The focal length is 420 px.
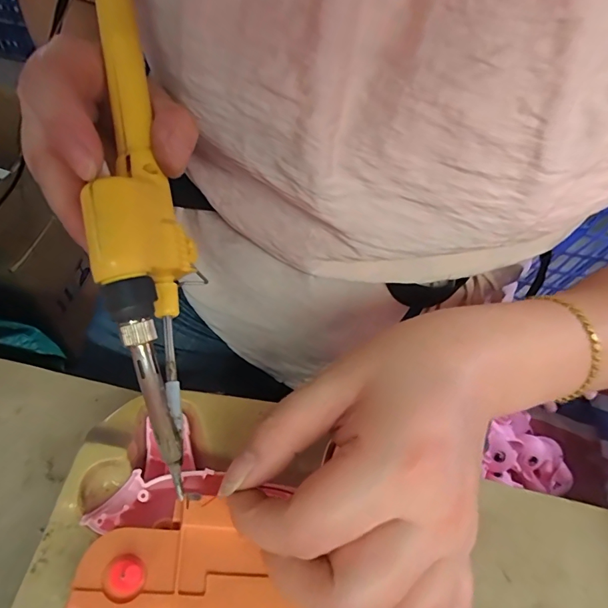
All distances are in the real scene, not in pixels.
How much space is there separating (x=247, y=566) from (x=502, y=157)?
185mm

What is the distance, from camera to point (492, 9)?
0.506 ft

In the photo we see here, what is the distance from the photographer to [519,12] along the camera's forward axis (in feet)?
0.498

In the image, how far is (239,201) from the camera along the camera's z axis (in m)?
0.258

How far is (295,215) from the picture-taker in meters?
0.245

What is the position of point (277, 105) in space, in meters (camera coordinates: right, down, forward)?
(-0.013, -0.087, 0.187)

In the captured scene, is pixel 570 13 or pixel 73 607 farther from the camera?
pixel 570 13

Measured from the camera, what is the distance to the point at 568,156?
0.587 feet

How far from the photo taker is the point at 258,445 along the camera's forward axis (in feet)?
0.477

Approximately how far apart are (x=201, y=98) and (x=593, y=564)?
31.4cm

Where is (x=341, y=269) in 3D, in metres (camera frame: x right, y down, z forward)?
(0.020, -0.020, 0.256)

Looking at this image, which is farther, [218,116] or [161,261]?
[218,116]

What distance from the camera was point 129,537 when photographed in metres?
0.142

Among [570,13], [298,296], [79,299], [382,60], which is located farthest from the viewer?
[79,299]

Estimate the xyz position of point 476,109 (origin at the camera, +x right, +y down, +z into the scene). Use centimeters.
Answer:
(6.3, -7.2, 16.9)

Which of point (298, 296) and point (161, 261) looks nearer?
point (161, 261)

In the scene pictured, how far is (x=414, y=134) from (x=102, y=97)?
0.430 ft

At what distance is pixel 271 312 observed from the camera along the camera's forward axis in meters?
0.282

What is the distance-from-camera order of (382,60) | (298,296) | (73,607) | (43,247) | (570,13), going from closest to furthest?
(73,607)
(570,13)
(382,60)
(298,296)
(43,247)

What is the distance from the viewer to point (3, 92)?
0.685 meters

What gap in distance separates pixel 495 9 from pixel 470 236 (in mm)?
93

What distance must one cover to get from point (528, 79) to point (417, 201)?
6.2cm

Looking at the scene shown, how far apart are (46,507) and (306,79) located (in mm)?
238
